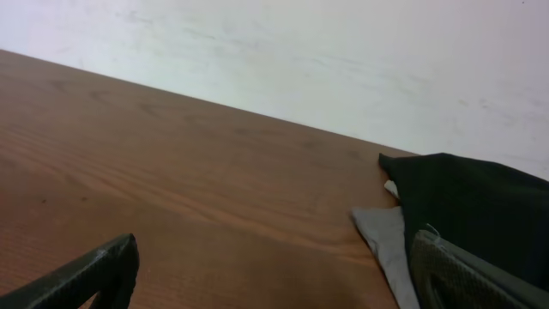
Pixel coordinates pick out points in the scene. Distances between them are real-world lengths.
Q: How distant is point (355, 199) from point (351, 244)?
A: 9.4cm
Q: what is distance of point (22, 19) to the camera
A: 61.0cm
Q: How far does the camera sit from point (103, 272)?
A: 7.7cm
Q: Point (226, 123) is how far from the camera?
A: 55.0cm
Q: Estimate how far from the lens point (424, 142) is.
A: 57.3cm
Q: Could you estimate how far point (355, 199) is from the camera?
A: 41.6cm
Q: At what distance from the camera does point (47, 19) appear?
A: 60.0cm
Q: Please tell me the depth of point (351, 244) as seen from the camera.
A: 33.7cm
